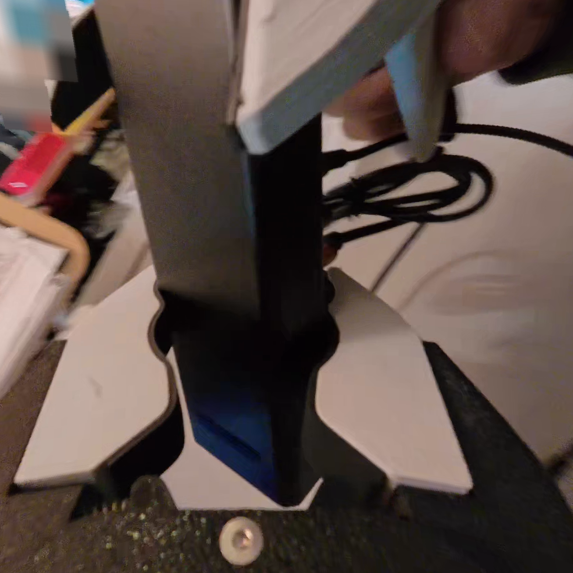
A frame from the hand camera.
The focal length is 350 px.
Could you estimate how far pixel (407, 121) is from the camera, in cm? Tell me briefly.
8.2 centimetres or so.
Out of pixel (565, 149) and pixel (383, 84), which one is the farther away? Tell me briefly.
I think pixel (565, 149).
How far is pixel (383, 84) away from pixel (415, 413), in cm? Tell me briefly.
About 10.7 centimetres.
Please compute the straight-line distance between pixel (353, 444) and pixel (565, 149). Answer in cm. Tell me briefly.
About 26.0 centimetres, straight-line.
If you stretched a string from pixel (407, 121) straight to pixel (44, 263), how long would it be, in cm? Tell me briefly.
It's about 46.8 centimetres.
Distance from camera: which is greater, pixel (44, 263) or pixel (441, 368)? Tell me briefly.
Pixel (44, 263) lies farther out.
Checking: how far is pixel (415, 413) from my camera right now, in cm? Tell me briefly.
7.4 centimetres or so.
